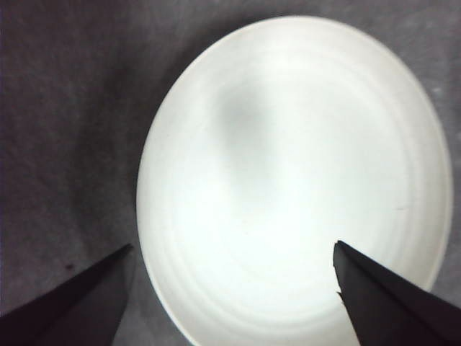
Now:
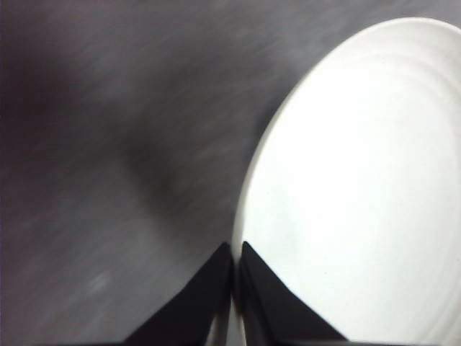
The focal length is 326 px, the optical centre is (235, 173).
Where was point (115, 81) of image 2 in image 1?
out of view
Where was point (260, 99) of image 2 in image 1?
out of view
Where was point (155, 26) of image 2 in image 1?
out of view
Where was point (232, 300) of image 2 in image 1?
on the gripper
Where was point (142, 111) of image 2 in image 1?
out of view
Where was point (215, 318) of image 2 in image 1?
on the gripper
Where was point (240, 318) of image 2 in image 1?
on the gripper
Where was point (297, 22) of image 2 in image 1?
out of view
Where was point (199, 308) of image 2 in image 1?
on the gripper
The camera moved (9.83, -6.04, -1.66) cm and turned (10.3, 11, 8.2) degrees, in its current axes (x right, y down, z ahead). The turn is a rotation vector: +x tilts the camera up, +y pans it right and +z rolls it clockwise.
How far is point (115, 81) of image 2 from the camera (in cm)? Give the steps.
Match in image 1: out of view, so can't triangulate
Estimated depth ≈ 26.8 cm
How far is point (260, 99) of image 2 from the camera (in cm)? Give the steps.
Match in image 1: out of view, so can't triangulate
Estimated depth ≈ 34.1 cm
